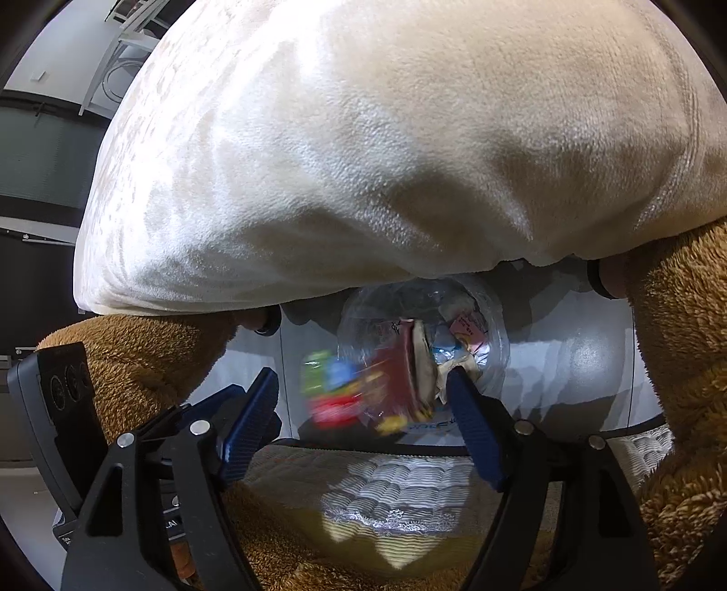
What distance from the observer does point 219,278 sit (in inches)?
6.06

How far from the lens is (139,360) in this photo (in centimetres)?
21.6

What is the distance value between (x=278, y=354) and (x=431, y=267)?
0.63 metres

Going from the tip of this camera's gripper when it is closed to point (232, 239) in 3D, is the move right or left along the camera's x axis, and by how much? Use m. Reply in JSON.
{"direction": "left", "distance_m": 0.057}

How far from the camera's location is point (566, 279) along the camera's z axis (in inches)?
14.83

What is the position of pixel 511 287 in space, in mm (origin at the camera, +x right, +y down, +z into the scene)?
(258, -25, 426)

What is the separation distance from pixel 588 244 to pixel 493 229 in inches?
2.80

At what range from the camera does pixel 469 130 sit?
5.8cm

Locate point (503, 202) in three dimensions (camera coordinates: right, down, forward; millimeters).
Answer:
(46, -32, 77)

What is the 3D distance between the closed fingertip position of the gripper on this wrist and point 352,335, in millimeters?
309

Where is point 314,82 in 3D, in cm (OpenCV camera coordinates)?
(-1.4, -6.7, 6.5)

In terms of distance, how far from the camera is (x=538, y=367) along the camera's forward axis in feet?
1.33

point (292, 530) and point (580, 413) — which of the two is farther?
point (580, 413)

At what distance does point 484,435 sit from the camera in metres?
0.07

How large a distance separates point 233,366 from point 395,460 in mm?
588

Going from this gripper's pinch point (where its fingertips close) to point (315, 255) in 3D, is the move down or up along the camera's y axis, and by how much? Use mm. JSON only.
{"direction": "up", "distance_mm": 58}

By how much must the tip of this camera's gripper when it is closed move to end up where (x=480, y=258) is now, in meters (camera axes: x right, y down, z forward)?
(0.061, -0.058, 0.003)

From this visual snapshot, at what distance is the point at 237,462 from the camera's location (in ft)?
0.22

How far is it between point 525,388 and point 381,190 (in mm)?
478

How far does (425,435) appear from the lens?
1.651ft

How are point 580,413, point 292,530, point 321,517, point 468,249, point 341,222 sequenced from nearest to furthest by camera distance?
point 341,222
point 468,249
point 292,530
point 321,517
point 580,413

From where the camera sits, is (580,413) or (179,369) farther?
(580,413)

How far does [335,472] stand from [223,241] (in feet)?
1.24

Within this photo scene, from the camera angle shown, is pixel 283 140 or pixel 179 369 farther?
pixel 179 369

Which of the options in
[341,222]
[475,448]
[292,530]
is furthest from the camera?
[292,530]

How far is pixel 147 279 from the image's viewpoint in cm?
15.9

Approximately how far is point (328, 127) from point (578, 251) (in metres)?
0.14
